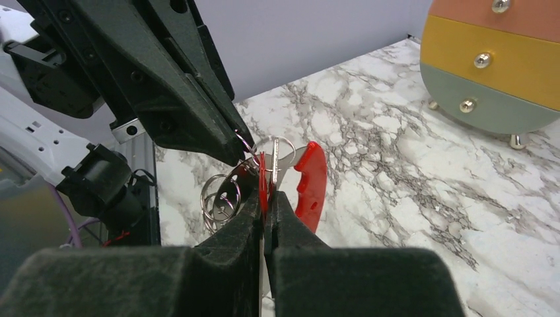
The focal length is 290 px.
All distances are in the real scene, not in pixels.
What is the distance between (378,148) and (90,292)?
0.513 meters

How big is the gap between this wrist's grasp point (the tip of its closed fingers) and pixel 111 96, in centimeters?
11.0

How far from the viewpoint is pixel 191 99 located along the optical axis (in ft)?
0.391

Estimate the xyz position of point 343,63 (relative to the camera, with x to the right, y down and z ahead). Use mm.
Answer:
(157, -250, 738)

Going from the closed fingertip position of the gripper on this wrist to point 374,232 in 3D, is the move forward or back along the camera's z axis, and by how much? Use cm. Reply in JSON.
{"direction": "forward", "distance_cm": 24.7}

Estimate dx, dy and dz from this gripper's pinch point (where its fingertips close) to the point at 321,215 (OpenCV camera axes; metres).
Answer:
(0.067, 0.065, 0.283)

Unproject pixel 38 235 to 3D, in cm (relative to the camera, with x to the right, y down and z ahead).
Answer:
(-44.3, 13.7, 51.5)

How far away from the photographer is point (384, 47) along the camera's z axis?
75.5 cm

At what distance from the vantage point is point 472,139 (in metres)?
0.478

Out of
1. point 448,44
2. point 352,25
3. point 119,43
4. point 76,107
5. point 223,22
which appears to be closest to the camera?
point 119,43

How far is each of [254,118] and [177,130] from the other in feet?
1.599

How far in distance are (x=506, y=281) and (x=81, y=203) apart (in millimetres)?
553

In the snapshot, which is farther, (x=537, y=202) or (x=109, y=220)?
(x=109, y=220)

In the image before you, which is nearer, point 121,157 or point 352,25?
point 121,157

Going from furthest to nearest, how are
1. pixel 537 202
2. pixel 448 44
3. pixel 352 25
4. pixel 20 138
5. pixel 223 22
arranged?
pixel 352 25, pixel 223 22, pixel 448 44, pixel 537 202, pixel 20 138

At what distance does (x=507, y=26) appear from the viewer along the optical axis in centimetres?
36.1

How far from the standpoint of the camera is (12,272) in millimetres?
468

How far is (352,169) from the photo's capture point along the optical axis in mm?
485

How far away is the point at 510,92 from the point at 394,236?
260 mm

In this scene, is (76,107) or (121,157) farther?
(121,157)

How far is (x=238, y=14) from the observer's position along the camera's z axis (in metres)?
0.627

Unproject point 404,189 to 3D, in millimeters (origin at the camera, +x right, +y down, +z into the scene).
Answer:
(187, 44, 436)

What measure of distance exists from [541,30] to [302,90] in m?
0.435

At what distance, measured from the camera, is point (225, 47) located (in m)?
0.660

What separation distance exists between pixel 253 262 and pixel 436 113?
56.8 centimetres

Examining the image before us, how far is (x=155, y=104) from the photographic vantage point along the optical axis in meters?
0.149

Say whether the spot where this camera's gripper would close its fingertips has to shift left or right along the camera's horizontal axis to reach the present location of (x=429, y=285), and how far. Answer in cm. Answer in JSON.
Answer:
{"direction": "right", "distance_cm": 2.3}
